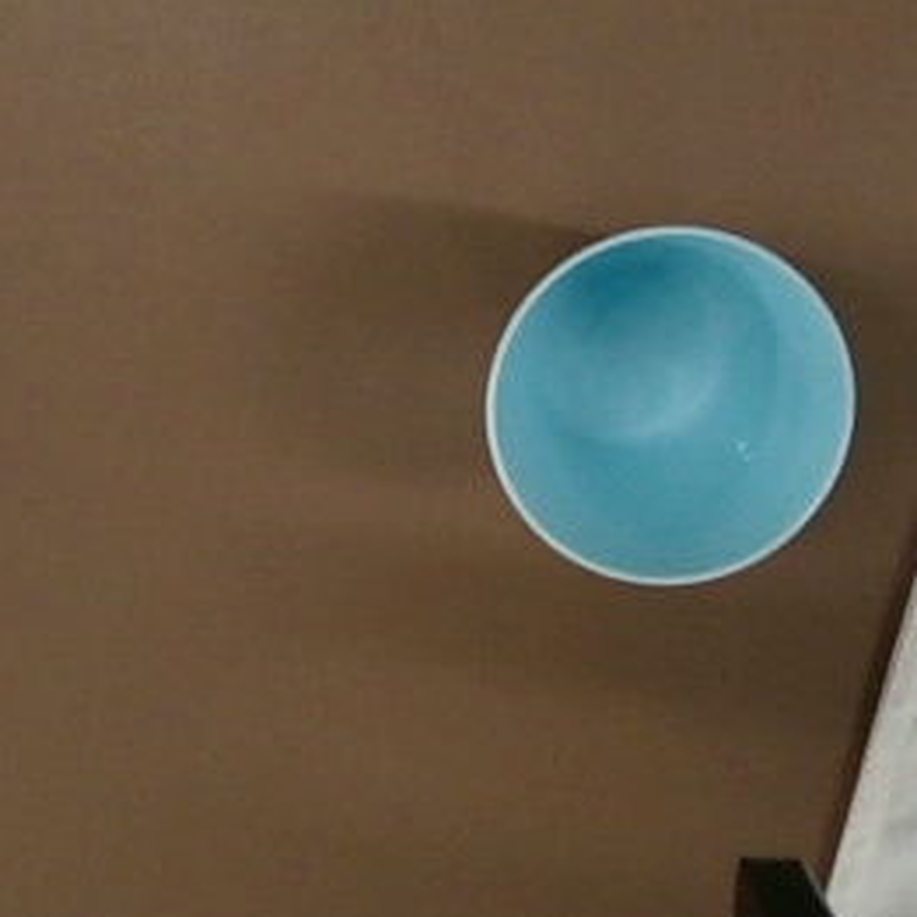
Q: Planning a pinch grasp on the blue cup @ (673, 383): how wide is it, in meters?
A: About 0.085 meters.
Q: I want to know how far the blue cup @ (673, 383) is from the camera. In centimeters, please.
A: That's 36.5 centimeters.
